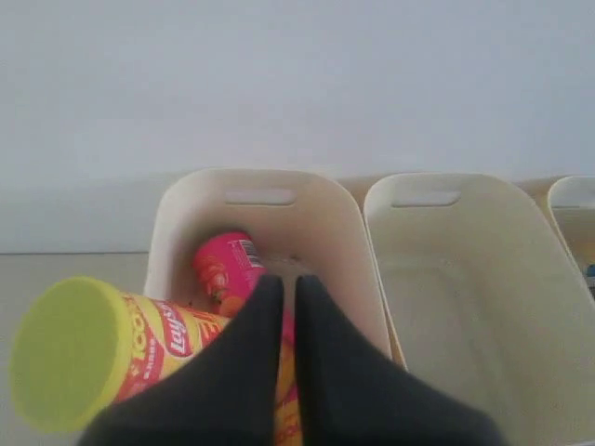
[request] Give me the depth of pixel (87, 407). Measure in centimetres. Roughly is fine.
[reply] 19 cm
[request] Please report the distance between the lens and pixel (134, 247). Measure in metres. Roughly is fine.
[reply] 0.50 m
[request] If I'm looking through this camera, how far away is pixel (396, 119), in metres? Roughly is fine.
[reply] 0.37 m
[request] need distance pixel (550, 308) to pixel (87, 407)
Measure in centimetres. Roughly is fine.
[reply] 36 cm
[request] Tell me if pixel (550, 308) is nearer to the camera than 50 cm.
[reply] yes
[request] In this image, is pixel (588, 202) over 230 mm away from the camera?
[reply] yes
